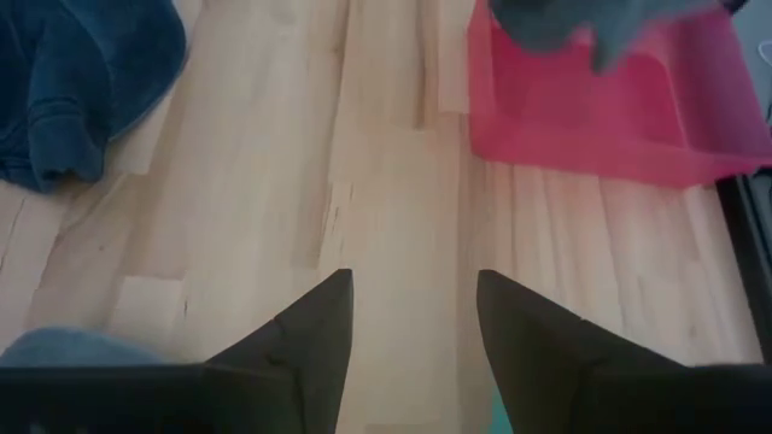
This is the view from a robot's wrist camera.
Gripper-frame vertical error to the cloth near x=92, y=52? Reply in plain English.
The up/down move of the end effector in its own frame that lines it up with the cloth near x=92, y=52 is 2.8in up.
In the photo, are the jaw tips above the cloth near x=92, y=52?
No.
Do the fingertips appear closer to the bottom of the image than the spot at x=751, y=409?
No.
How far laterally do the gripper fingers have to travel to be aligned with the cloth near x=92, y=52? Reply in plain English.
To be in line with the cloth near x=92, y=52, the fingertips should slide 8.7in left.
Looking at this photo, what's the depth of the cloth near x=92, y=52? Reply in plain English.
The distance from the camera to the cloth near x=92, y=52 comes out to 10.9in.
